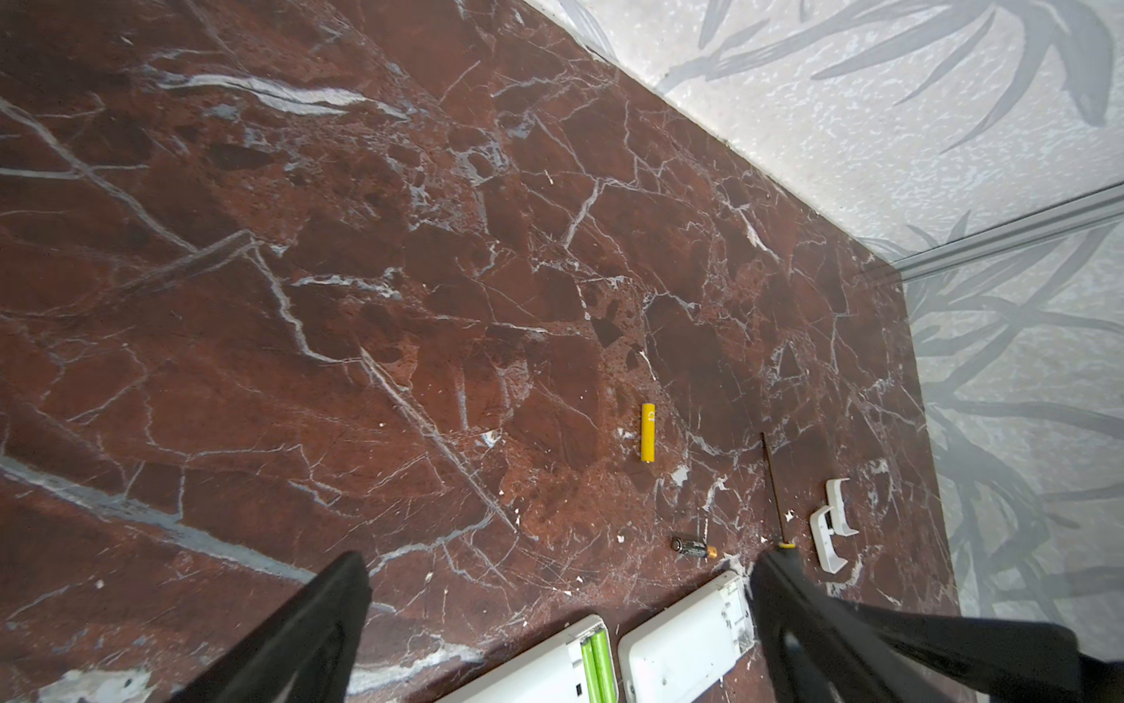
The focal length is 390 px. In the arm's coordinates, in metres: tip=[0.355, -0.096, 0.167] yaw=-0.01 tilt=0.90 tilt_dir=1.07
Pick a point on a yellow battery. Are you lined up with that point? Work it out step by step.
Yellow battery: at (650, 408)
Going straight down, the gripper lands at: (413, 522)
Error right in the picture ≈ 0.175 m
Error up in the picture ≈ 0.073 m
Picture right, in the arm's axes = (cos(yaw), sin(yaw)) = (cos(-0.01), sin(-0.01)) = (1.000, -0.010)
Picture up, in the arm's axes = (-sin(yaw), cos(yaw)) = (0.010, 1.000)
Move = error right × picture right + error up × picture up = 0.175 × (1.000, -0.010) + 0.073 × (0.010, 1.000) = (0.176, 0.071) m
Goal = tip + move = (0.355, -0.096) + (0.176, 0.071) = (0.531, -0.025) m
Length of the move = √(0.176² + 0.071²) = 0.190 m
Lined up (within 0.02 m)? 0.190 ≥ 0.02, so no
